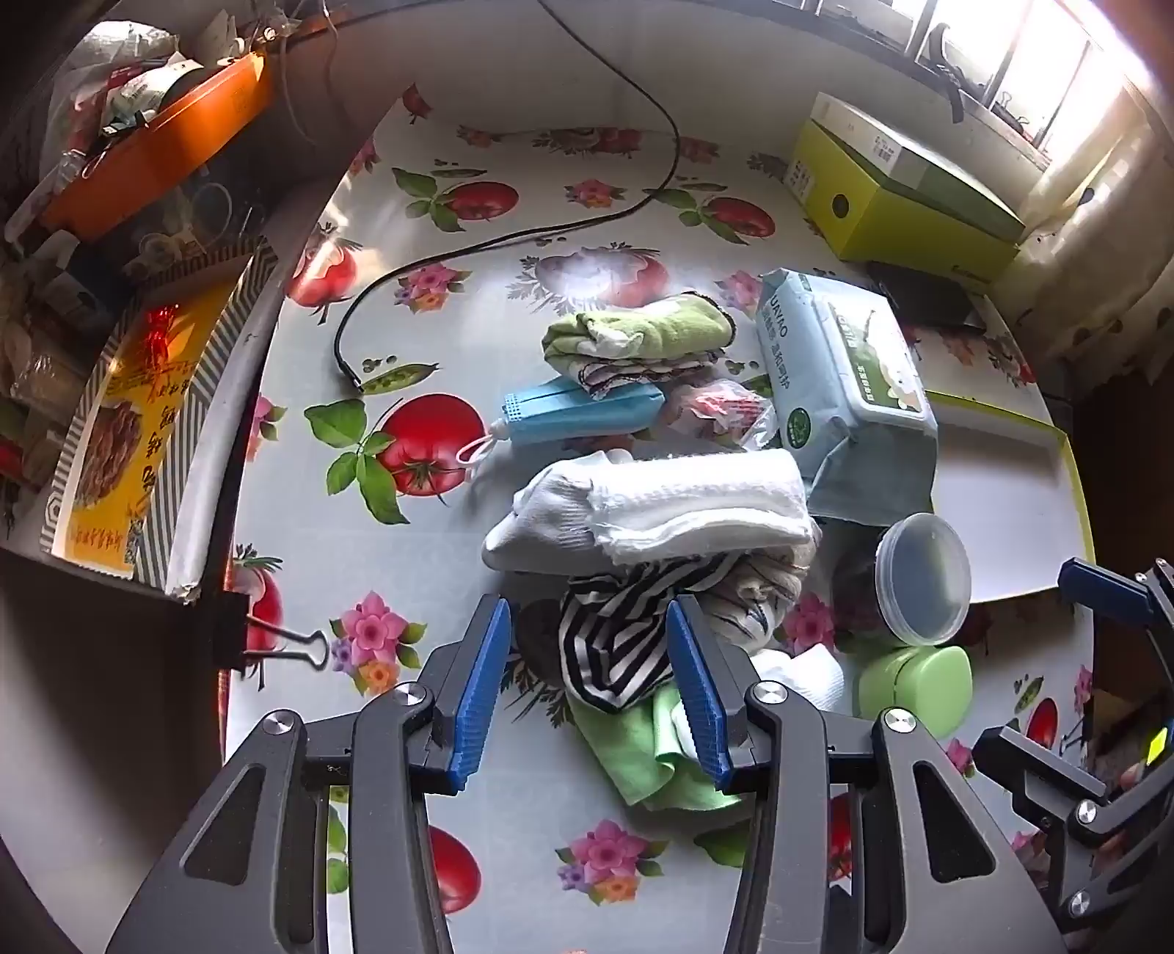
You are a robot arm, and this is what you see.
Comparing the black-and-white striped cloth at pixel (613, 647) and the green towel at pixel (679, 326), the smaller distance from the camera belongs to the black-and-white striped cloth.
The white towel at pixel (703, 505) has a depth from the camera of seven inches.
